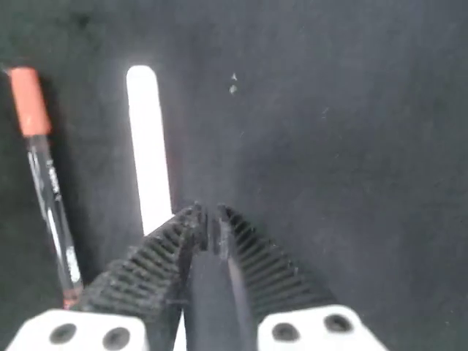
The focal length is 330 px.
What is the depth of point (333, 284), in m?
0.155
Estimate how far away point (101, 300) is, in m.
0.084
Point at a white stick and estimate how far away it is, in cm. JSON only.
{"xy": [150, 146], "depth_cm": 13.9}
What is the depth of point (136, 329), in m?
0.073
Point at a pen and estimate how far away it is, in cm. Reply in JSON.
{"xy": [44, 176], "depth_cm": 13.6}
